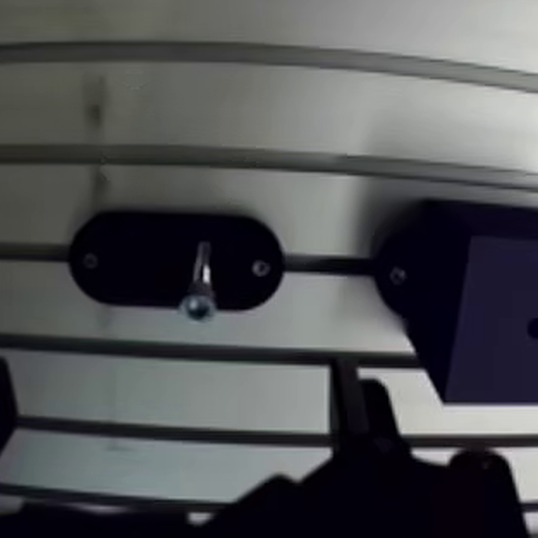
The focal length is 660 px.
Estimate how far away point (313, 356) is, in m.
0.35
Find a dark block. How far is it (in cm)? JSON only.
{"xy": [502, 289], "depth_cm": 25.6}
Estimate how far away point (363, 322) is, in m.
0.34
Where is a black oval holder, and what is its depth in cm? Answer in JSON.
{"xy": [133, 248], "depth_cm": 30.6}
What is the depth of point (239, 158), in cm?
31.1
